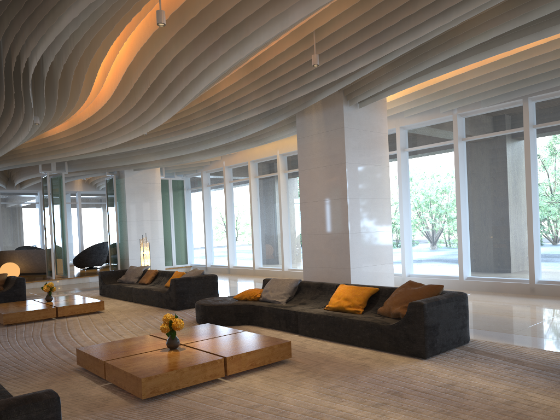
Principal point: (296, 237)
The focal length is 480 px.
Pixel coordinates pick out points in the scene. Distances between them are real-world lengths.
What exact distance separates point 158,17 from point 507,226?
282 inches

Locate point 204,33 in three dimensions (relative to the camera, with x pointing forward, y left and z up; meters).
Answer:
(6.04, 1.15, 2.55)

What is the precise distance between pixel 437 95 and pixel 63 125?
840cm

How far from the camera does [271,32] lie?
536cm

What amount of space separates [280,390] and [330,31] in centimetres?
446

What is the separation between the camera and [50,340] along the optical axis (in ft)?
21.6

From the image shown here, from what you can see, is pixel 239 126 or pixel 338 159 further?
pixel 239 126

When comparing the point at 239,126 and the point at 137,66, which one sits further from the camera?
the point at 239,126

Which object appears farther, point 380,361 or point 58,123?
point 58,123

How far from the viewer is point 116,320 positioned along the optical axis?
26.1 ft

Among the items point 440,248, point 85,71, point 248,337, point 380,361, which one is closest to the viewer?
point 380,361

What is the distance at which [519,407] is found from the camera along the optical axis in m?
3.49

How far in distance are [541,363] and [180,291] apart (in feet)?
19.7

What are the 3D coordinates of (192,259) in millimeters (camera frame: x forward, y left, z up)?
(17976, 3876, -797)

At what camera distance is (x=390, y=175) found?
11118 mm

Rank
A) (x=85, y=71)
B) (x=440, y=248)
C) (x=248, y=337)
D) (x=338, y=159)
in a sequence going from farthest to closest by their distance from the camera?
(x=440, y=248)
(x=338, y=159)
(x=85, y=71)
(x=248, y=337)

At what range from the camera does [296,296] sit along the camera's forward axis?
23.4 ft

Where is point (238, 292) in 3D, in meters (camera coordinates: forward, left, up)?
(10.89, 1.32, -1.23)

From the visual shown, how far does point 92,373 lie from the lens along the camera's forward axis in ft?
16.0

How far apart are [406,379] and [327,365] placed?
85 centimetres

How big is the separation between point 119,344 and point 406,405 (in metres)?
3.13

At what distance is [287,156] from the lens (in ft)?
45.1

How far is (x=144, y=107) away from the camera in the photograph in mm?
8928
